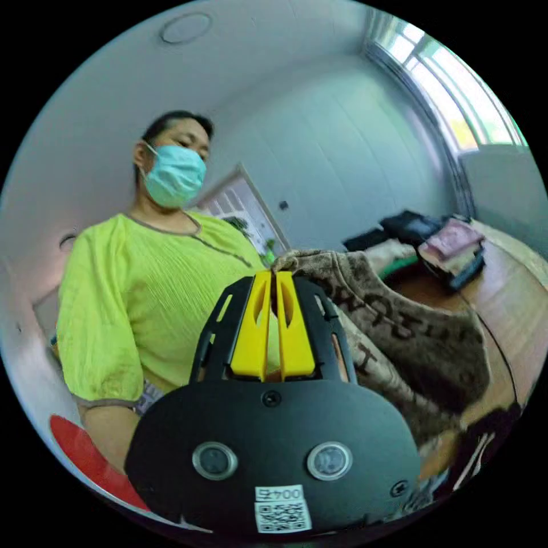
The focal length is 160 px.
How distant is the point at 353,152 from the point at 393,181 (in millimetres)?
719

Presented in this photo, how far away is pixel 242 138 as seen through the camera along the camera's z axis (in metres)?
1.808

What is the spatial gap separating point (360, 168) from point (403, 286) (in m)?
1.736

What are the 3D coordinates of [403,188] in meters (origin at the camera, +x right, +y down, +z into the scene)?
(1.874, -1.322, 1.674)

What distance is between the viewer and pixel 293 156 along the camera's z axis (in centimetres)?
186.3

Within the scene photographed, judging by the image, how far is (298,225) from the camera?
2.403 m

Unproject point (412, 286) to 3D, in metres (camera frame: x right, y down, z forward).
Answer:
(1.069, 0.057, 0.973)

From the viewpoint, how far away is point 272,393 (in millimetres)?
48

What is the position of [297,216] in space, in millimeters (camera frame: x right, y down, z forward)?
(338, -953, 2330)

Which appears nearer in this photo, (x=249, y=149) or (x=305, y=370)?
(x=305, y=370)

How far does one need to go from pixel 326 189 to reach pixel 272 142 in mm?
1050

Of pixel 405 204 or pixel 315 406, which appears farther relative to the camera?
pixel 405 204

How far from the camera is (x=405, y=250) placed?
1.019 meters

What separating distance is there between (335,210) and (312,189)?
46.8cm

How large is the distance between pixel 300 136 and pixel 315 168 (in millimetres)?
518

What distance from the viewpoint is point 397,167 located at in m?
1.543

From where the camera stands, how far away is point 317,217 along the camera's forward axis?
2270 millimetres

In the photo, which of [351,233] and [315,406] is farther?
[351,233]

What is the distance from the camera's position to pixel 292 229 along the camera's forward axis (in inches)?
96.82

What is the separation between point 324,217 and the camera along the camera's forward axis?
2.237 m

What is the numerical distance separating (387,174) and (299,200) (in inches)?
54.55
